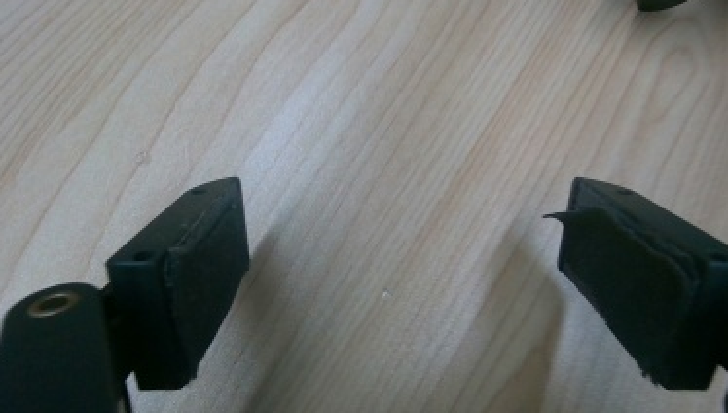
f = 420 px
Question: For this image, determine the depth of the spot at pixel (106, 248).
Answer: Estimated at 0.11m.

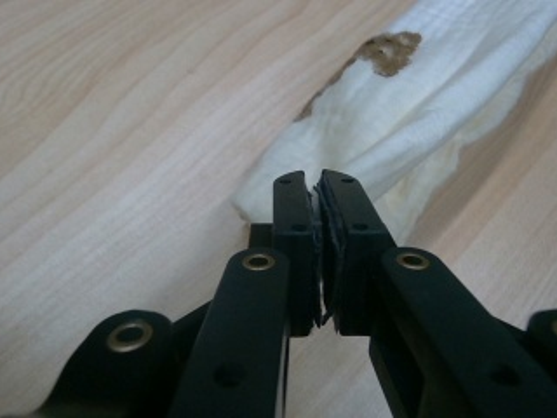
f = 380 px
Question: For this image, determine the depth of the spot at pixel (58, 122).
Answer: Estimated at 0.17m.

